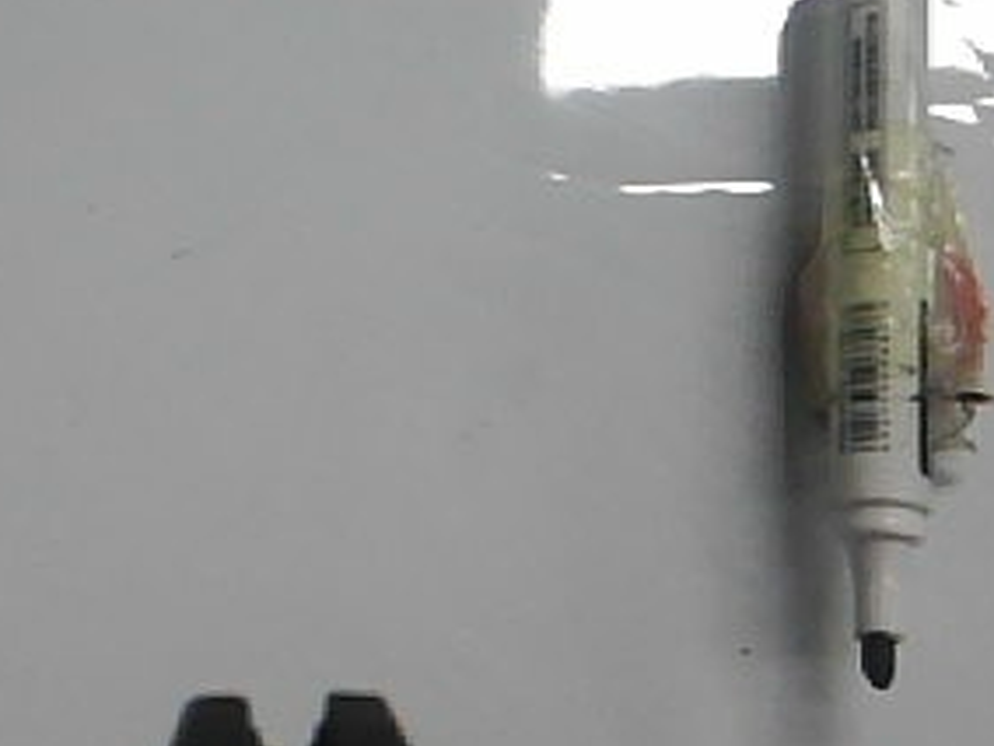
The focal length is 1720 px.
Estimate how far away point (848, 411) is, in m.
0.25
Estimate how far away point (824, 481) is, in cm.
27.8
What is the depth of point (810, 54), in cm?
30.1
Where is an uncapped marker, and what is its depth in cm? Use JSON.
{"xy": [873, 313], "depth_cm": 25.6}
